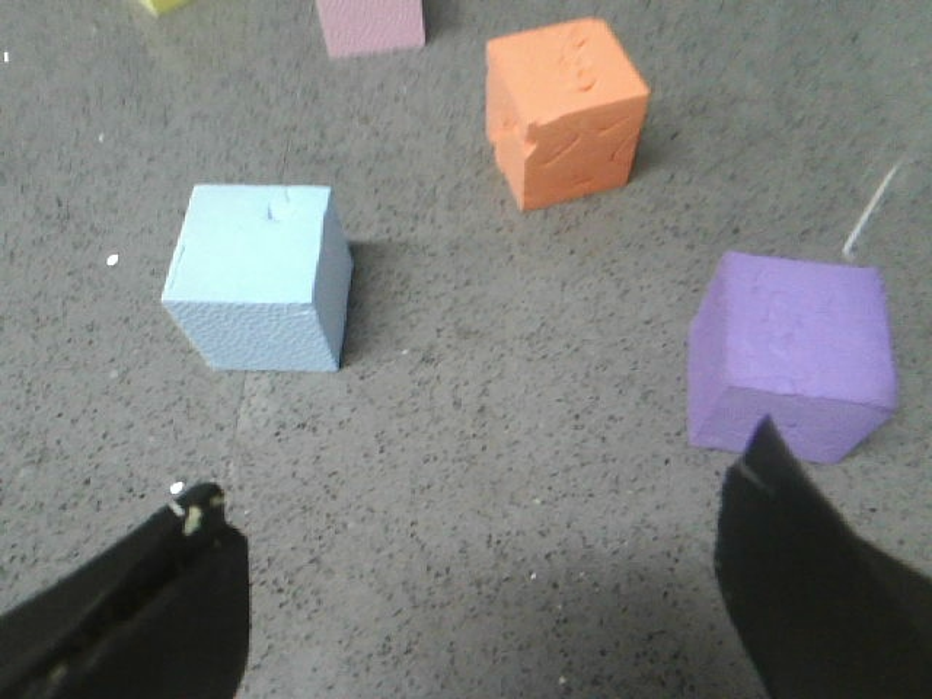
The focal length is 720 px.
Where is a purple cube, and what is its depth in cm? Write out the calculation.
Position in the image: (791, 348)
Endpoints: (689, 347), (895, 371)
Apparent size = sqrt((895 - 689)^2 + (371 - 347)^2) = 207 px
Actual size ≈ 7.7 cm
Depth = focal length * actual size / apparent size = 720 * 7.7 / 207 = 26.8 cm
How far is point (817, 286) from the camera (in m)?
0.27
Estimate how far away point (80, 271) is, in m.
0.36
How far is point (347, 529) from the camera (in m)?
0.29
